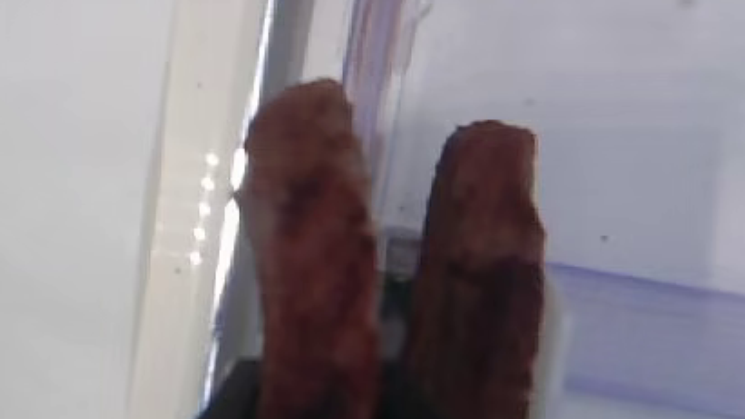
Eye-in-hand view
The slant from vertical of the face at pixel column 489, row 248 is 51°.
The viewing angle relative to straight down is 4°.
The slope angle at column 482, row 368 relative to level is 23°.
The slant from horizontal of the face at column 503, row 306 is 13°.
